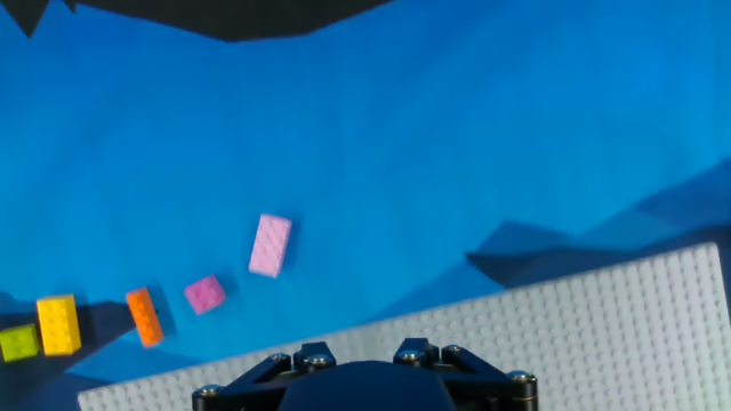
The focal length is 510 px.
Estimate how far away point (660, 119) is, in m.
0.286
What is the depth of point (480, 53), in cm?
28.3
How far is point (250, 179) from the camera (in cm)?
29.4
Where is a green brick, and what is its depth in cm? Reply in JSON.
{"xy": [18, 338], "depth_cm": 29.3}
